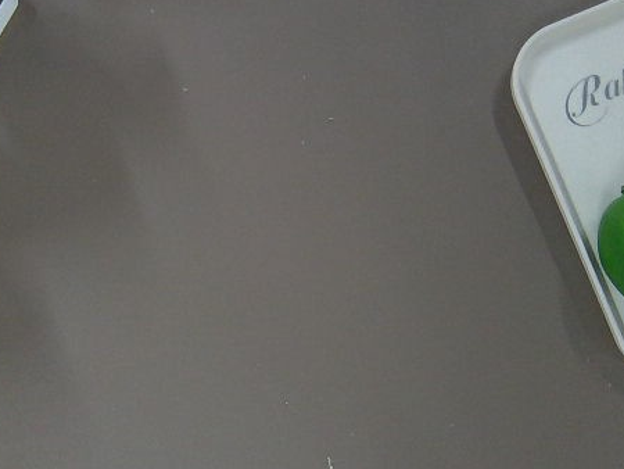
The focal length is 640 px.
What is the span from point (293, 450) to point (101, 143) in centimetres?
21.9

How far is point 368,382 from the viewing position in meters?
0.387

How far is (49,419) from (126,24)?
24.5cm

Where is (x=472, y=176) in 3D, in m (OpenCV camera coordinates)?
(0.096, -0.034, 0.396)

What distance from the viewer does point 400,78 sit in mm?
397

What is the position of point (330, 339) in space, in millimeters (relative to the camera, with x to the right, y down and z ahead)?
(11, 63, 387)

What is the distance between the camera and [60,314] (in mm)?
381

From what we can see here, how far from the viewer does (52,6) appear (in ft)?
1.281

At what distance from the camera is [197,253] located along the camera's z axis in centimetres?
38.6

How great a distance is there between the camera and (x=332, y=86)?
39.5cm

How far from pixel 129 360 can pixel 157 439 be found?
51 millimetres

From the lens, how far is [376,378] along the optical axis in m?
0.387

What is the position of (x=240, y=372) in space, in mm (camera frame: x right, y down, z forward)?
(-43, 83, 384)

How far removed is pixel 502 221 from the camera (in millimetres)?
396

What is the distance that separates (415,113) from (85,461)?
29.0 centimetres

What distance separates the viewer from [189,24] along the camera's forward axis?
0.394 m

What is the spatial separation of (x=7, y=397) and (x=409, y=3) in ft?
1.118

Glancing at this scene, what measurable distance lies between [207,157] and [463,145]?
0.154m
